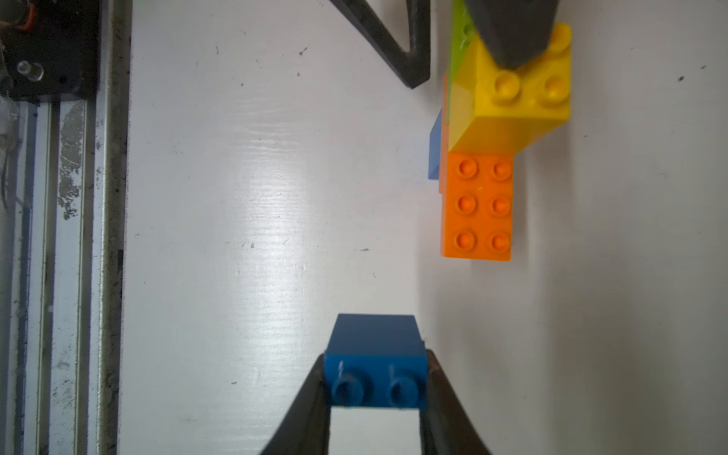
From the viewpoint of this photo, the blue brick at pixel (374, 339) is 8 cm away.
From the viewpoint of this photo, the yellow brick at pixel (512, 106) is 9 cm away.
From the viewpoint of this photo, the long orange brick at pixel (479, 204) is 12 cm away.
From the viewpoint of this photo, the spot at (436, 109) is 19 cm away.
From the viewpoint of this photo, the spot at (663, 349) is 17 cm away.
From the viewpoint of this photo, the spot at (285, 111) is 19 cm away.
